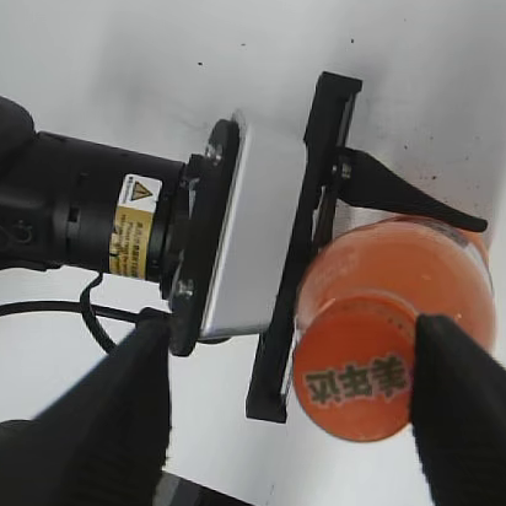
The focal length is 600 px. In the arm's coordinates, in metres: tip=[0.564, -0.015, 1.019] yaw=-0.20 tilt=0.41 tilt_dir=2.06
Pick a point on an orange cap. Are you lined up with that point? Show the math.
Orange cap: at (354, 358)
Spot straight below the gripper: (304, 350)
Error right in the picture ≈ 0.011 m
Error up in the picture ≈ -0.001 m
Picture right, in the arm's axes = (cos(yaw), sin(yaw)) = (cos(-0.20), sin(-0.20)) = (0.980, -0.199)
Picture up, in the arm's axes = (-sin(yaw), cos(yaw)) = (0.199, 0.980)
Move = error right × picture right + error up × picture up = 0.011 × (0.980, -0.199) + (-0.001) × (0.199, 0.980) = (0.011, -0.003) m
Goal = tip + move = (0.564, -0.015) + (0.011, -0.003) = (0.575, -0.018) m
Distance to move = √(0.011² + (-0.003)²) = 0.011 m
Lined up (within 0.02 m)? 0.011 < 0.02, so yes
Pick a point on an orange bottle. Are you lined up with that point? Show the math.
Orange bottle: at (396, 270)
Spot straight below the gripper: (304, 350)
Error right in the picture ≈ 0.016 m
Error up in the picture ≈ 0.011 m
Picture right, in the arm's axes = (cos(yaw), sin(yaw)) = (cos(-0.20), sin(-0.20)) = (0.980, -0.199)
Picture up, in the arm's axes = (-sin(yaw), cos(yaw)) = (0.199, 0.980)
Move = error right × picture right + error up × picture up = 0.016 × (0.980, -0.199) + 0.011 × (0.199, 0.980) = (0.018, 0.008) m
Goal = tip + move = (0.564, -0.015) + (0.018, 0.008) = (0.582, -0.007) m
Distance to move = √(0.018² + 0.008²) = 0.01970 m
Lined up (within 0.02 m)? 0.01970 < 0.02, so yes
